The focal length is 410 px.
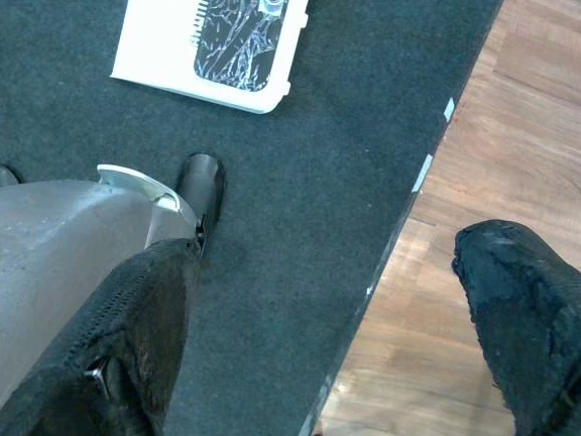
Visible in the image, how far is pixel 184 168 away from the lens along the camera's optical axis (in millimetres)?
578

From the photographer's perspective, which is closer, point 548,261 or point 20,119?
point 548,261

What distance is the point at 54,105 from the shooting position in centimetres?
54.7

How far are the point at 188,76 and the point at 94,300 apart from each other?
50.1cm

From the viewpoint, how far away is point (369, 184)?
62.7 centimetres

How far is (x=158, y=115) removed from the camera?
0.56 m

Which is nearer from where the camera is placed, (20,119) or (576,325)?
(576,325)

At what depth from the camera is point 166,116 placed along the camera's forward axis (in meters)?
0.56

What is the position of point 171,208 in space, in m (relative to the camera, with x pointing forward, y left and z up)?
(0.334, 0.098, 0.008)

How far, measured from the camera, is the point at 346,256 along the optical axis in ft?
2.11

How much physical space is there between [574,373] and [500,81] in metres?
0.68

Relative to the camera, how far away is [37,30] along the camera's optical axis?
0.53 meters

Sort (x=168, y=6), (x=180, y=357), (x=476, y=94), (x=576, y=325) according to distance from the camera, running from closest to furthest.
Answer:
(x=576, y=325)
(x=180, y=357)
(x=168, y=6)
(x=476, y=94)

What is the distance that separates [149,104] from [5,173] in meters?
0.22

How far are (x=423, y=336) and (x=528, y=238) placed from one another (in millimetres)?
664

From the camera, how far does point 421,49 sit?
59.2 centimetres

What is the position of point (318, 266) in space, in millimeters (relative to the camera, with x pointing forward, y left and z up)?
(645, -43, -76)

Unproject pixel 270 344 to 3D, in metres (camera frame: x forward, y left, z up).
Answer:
(0.649, 0.031, -0.200)

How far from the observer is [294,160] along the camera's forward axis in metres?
0.61

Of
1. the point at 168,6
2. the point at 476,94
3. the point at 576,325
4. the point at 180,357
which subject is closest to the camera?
the point at 576,325

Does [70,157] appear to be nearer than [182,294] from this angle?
No

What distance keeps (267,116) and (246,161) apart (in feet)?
0.24

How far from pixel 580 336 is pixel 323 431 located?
2.421 ft
